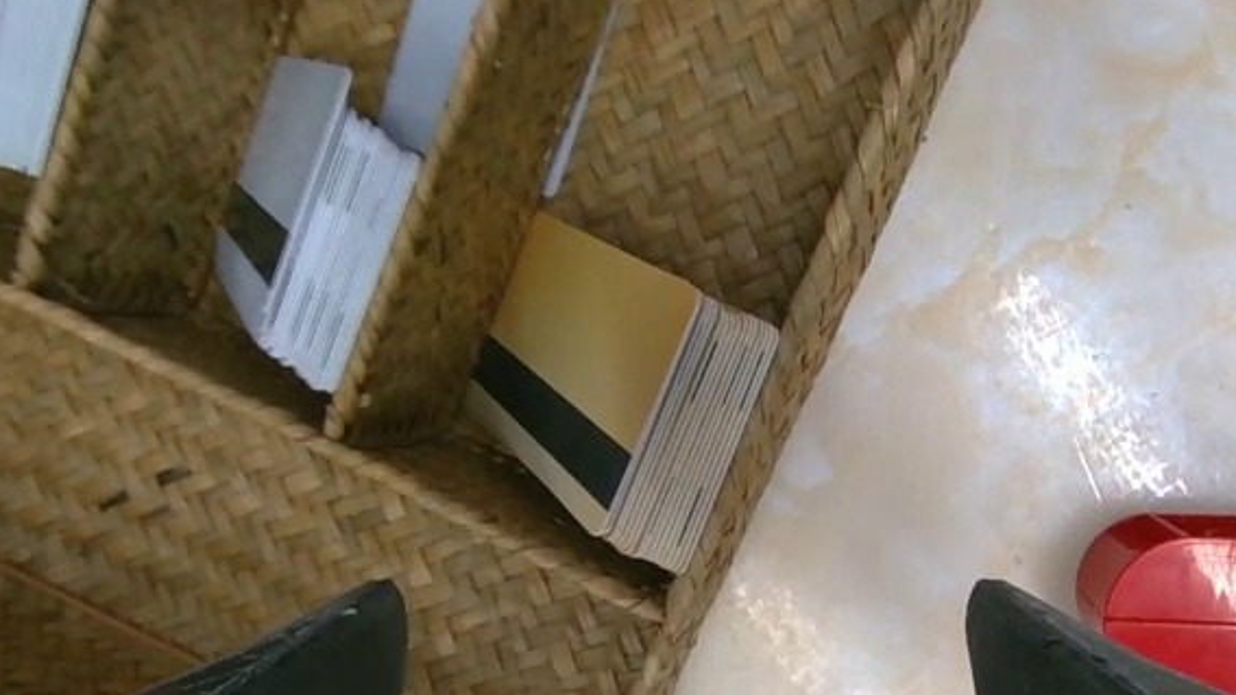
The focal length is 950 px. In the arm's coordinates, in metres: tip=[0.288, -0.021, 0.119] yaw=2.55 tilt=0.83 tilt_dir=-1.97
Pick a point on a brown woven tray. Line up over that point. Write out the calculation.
Brown woven tray: pixel (83, 493)
Going straight down, the gripper lands at: (748, 541)
Offset right in the picture ≈ -0.210 m
Offset up in the picture ≈ 0.002 m
Picture right, in the arm's axes = (cos(yaw), sin(yaw)) = (cos(2.55), sin(2.55)) = (-0.830, 0.558)
Picture up, in the arm's axes = (-sin(yaw), cos(yaw)) = (-0.558, -0.830)
Move = offset right × picture right + offset up × picture up = -0.210 × (-0.830, 0.558) + 0.002 × (-0.558, -0.830) = (0.173, -0.119) m
Target = tip + move = (0.288, -0.021) + (0.173, -0.119) = (0.461, -0.140) m
Distance to move = √(0.173² + (-0.119)²) = 0.210 m
Lined up before the move (within 0.02 m)? 0.210 ≥ 0.02, so no
